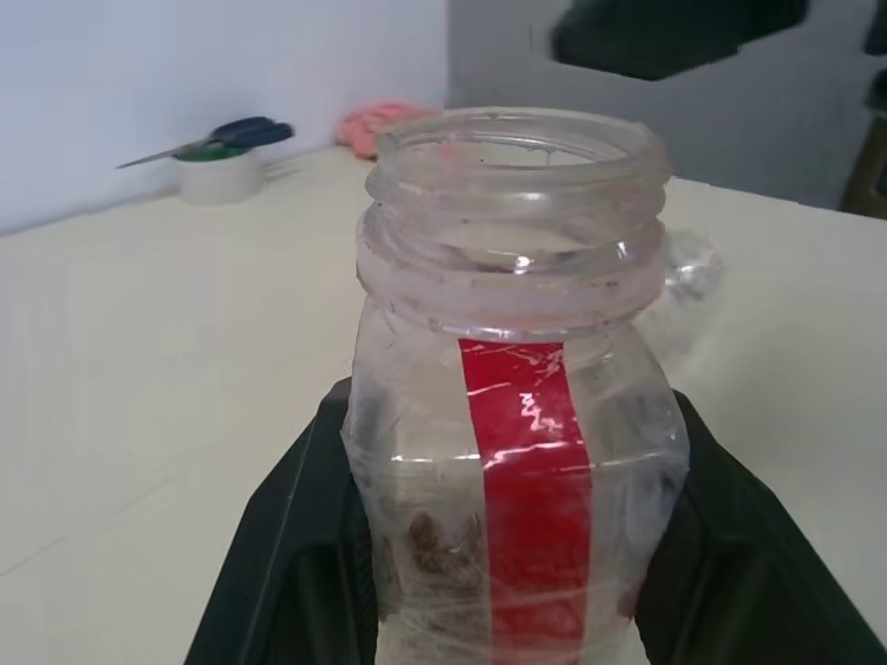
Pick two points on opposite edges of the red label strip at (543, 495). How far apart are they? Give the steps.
Physical span ≈ 1.1 cm
Endpoints: (486, 502), (591, 490)
Span in the image = √((591 − 486)² + (502 − 490)²) = 106 px
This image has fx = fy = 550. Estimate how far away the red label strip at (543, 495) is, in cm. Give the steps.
Depth = focal length × physical span ÷ span in the image = 550 × 1.1 ÷ 106 = 5.7 cm
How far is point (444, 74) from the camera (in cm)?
88.5
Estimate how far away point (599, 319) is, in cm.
6.7
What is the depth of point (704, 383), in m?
0.316
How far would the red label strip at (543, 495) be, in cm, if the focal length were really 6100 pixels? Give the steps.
Depth = focal length × physical span ÷ span in the image = 6100 × 1.1 ÷ 106 = 63.3 cm
